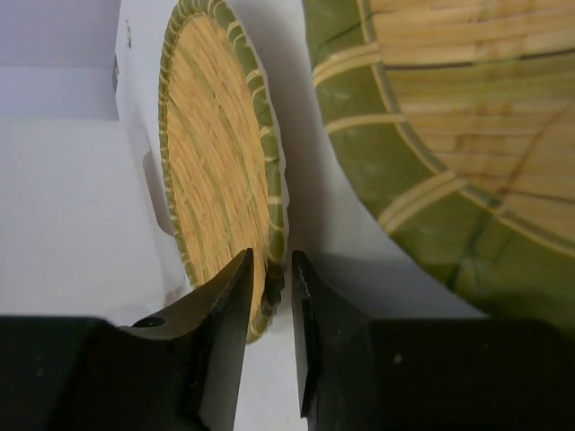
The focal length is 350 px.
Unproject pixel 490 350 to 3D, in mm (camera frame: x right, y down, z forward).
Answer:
(19, 12, 32)

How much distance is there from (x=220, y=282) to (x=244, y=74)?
2.86 inches

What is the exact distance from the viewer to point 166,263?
1.207ft

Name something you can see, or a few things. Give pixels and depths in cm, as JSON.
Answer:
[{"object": "round yellow plate", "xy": [216, 153], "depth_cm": 20.3}]

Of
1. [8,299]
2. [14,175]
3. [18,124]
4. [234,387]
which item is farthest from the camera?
[18,124]

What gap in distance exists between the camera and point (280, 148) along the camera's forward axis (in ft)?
0.38

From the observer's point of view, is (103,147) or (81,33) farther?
(81,33)

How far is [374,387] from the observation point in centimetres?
3.5

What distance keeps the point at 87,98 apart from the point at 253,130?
2.213 feet

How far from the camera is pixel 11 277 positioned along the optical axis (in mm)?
291

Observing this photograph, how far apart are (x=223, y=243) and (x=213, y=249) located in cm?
1.7

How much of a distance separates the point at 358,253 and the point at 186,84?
154 mm

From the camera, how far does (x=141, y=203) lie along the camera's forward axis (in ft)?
1.27

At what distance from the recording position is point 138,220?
1.233 ft

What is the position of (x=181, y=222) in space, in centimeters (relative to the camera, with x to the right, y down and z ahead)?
(-8.0, 0.1, 26.2)

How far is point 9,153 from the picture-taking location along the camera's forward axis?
0.34 metres

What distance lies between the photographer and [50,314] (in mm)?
299
